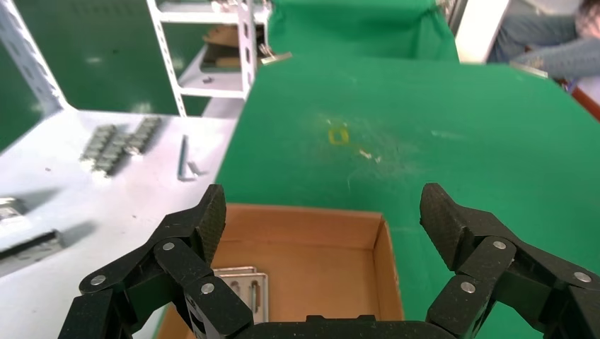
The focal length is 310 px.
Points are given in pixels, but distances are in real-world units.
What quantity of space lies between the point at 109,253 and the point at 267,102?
13.68 inches

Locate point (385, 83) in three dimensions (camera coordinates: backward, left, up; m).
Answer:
(-0.614, -0.169, 0.180)

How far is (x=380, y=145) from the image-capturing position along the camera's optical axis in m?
0.47

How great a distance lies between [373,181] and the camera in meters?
0.42

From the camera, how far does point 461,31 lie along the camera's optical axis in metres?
1.64

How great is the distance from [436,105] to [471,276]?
1.762 feet

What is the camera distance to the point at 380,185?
0.41 meters

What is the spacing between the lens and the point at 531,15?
1714 millimetres

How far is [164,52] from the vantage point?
1.43 meters

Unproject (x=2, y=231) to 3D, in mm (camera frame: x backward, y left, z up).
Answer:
(-476, 464, -91)

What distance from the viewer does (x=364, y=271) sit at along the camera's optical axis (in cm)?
31.5

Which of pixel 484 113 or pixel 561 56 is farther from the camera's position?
pixel 561 56

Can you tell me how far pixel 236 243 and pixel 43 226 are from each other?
369mm

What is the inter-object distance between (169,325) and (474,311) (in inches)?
10.57

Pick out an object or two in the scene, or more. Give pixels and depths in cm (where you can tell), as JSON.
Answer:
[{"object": "plate", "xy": [244, 289]}, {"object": "box", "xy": [385, 269], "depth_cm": 28.8}]

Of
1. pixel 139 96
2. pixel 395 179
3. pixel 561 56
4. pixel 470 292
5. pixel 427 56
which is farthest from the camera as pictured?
pixel 139 96

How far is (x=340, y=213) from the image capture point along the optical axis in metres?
0.30

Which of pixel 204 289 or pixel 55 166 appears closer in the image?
pixel 204 289
